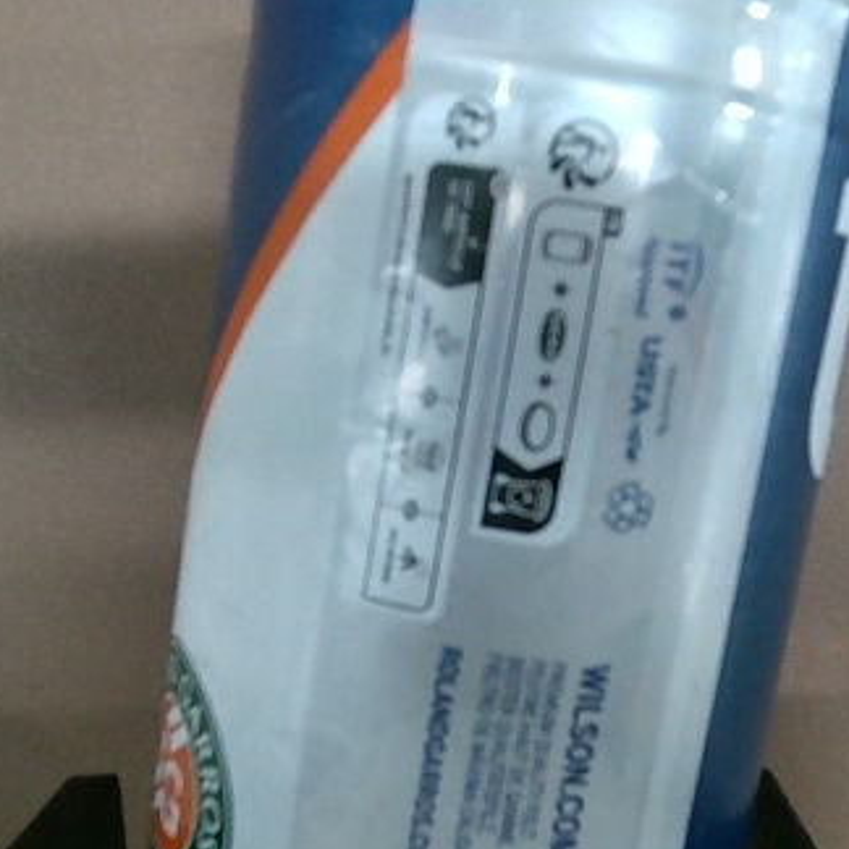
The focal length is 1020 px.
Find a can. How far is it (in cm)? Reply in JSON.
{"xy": [569, 95], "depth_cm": 9.3}
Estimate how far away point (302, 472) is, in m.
0.099
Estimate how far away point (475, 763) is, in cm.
10.0
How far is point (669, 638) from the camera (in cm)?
10.3
